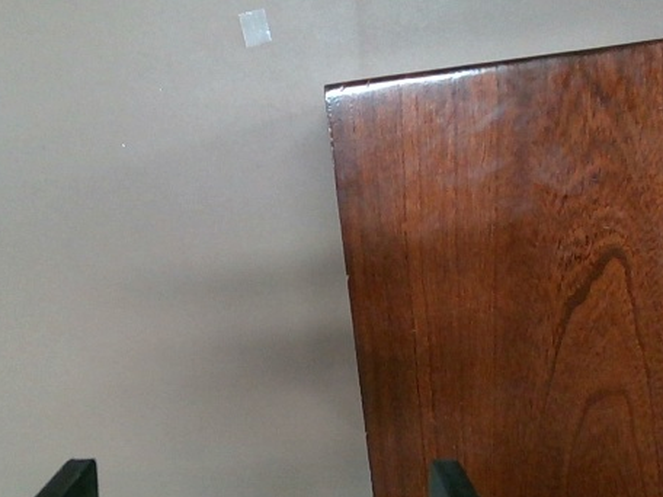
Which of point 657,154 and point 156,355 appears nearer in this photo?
point 657,154

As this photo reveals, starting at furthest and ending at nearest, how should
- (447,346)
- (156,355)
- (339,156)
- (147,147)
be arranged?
(156,355), (147,147), (447,346), (339,156)

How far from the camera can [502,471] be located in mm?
364

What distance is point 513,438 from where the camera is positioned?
1.178ft

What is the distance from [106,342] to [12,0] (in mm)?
341

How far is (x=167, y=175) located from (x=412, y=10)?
10.67 inches

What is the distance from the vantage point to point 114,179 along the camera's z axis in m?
0.540

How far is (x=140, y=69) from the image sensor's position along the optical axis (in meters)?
0.520

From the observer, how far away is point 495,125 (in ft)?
1.055

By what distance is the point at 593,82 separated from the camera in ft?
1.041

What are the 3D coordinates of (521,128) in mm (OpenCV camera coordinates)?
(106, -67, 322)

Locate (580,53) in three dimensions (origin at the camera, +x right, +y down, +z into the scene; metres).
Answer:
(0.136, -0.107, 0.316)

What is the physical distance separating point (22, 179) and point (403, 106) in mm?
411

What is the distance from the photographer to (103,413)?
589 millimetres

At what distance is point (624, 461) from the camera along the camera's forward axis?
36.3 centimetres

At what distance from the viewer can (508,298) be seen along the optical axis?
341mm

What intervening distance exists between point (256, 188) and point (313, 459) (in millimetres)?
295

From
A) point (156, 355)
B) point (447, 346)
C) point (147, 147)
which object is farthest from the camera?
point (156, 355)

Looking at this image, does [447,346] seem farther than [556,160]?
Yes

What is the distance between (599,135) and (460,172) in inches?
3.10

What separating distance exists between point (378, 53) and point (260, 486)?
1.511 ft

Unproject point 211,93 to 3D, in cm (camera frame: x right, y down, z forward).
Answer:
(-11.3, -14.5, 52.4)

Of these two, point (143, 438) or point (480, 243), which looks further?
point (143, 438)
